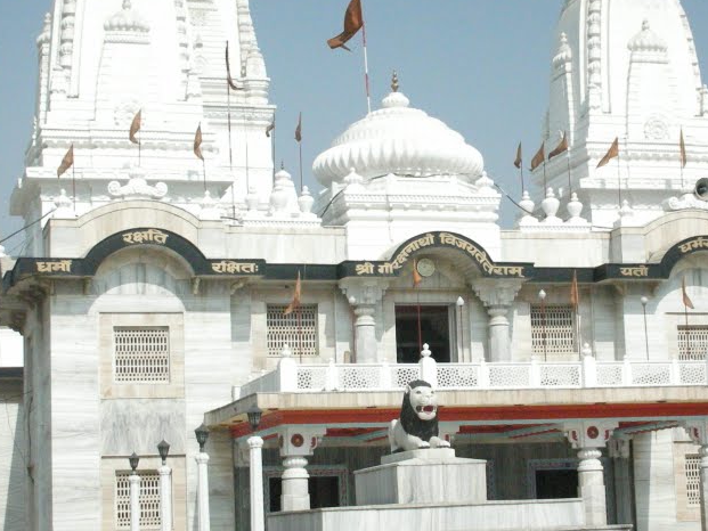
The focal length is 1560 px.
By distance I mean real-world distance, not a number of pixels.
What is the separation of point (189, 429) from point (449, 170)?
9.49m

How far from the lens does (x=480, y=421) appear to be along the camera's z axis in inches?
1248

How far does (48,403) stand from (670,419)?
13126 millimetres

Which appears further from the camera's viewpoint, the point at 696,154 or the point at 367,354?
the point at 696,154

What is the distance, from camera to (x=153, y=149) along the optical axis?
4000 centimetres

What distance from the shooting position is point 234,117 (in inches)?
1896

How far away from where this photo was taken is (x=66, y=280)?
32731mm

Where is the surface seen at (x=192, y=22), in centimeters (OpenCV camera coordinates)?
(-507, -762, 4887)

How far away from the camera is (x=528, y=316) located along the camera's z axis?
36076mm

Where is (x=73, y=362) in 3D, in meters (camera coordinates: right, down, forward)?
(-5.84, 2.03, 32.69)

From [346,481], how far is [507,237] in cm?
681

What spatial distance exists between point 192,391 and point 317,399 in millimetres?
4101

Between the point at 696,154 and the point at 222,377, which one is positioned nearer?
the point at 222,377

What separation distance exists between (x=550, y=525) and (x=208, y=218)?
1937cm

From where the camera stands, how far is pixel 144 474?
1295 inches

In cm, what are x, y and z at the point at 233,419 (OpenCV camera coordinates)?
(-246, 314, 3185)

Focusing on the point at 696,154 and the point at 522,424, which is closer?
the point at 522,424

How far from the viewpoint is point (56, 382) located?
32.5m

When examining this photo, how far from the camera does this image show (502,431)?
3510 cm

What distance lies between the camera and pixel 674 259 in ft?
117

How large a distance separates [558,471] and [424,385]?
59.7 ft
